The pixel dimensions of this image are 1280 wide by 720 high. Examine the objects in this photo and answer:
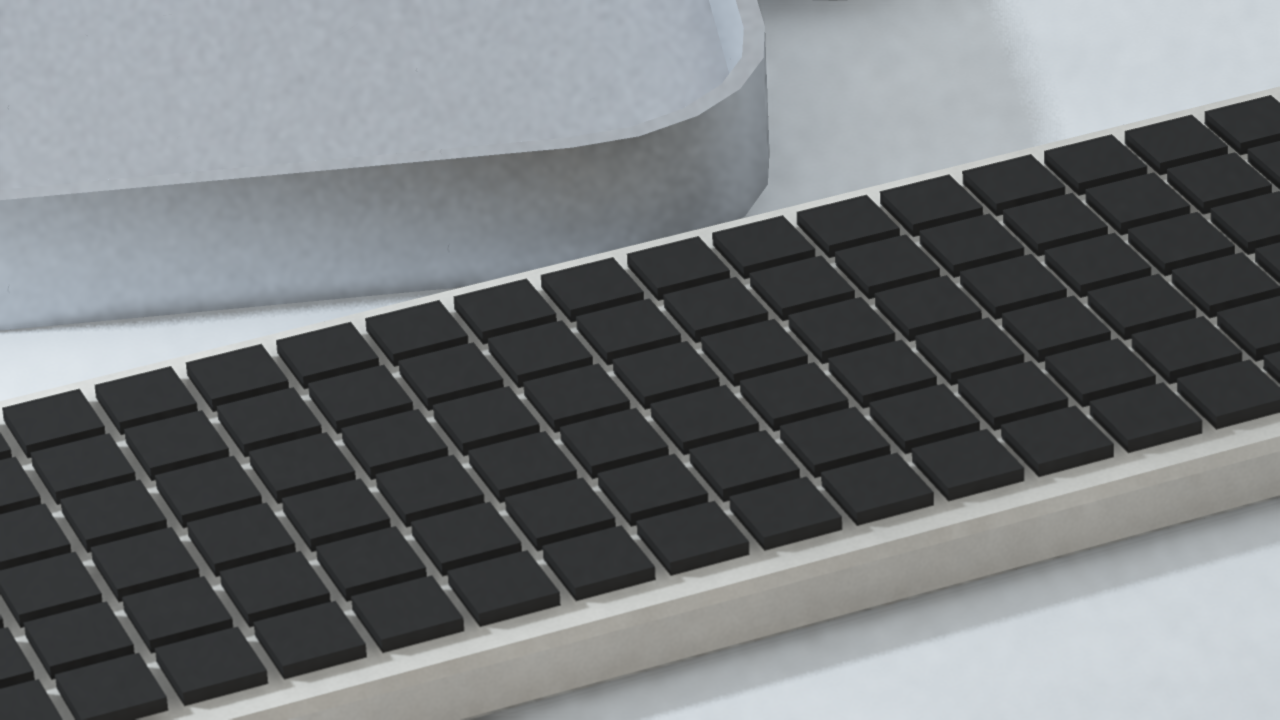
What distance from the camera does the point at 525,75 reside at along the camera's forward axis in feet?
3.841

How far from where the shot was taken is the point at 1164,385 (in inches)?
40.01

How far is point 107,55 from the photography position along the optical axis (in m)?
1.188

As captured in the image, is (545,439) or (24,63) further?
(24,63)

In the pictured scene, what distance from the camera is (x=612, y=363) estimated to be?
103.8 centimetres

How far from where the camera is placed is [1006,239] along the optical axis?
106.9cm

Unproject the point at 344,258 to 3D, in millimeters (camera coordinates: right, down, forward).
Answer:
(-61, -21, 1089)

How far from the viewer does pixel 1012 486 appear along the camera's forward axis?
99.3 centimetres

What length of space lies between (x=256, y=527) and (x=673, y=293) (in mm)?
114

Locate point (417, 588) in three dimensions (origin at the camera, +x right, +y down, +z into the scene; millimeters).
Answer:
(-41, 42, 966)

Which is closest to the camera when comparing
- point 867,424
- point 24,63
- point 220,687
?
point 220,687

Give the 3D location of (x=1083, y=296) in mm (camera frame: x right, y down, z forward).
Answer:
(89, -13, 1053)

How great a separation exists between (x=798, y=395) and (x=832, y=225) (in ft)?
0.222

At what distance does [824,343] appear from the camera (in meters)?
1.036

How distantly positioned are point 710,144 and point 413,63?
10.5cm

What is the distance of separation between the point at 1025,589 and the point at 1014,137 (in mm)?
180

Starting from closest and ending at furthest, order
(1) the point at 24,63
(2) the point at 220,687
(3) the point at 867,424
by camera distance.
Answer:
(2) the point at 220,687, (3) the point at 867,424, (1) the point at 24,63

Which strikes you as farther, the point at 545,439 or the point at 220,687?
the point at 545,439

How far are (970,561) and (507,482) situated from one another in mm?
89

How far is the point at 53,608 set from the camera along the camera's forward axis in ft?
3.171

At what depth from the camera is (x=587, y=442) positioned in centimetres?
100.8

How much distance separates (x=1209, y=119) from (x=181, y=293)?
0.220 meters
